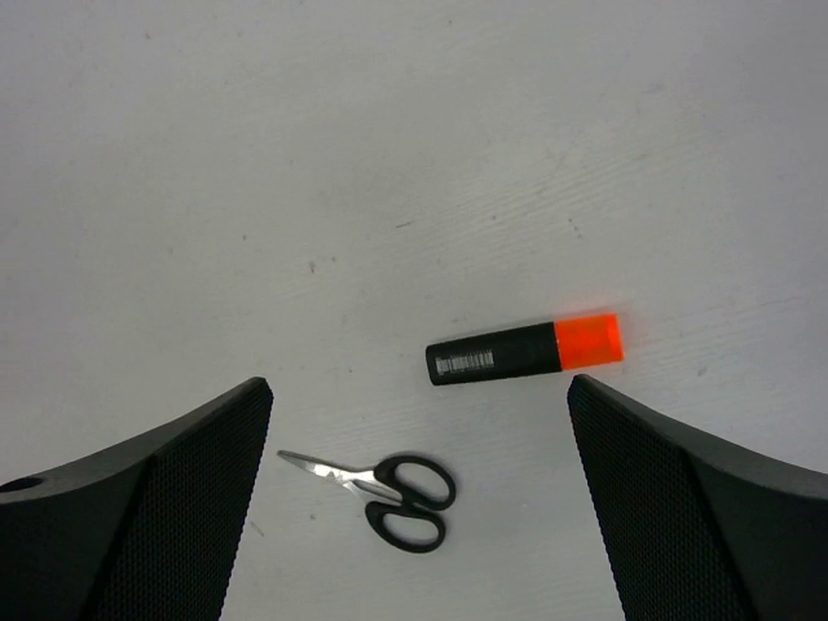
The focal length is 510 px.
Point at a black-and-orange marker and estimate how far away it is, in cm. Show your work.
Location: (573, 343)
Endpoints: (429, 367), (620, 335)
Span in pixels = √((620 - 429)² + (367 - 335)²) = 194 px
Real span ≈ 10.4 cm
Distance from the camera = focal length · real span / span in pixels = 510 · 10.4 / 194 = 27.3 cm
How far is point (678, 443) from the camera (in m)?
0.094
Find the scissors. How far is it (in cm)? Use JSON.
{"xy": [378, 484], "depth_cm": 31.3}
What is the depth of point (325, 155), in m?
0.305
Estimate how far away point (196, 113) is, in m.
0.322
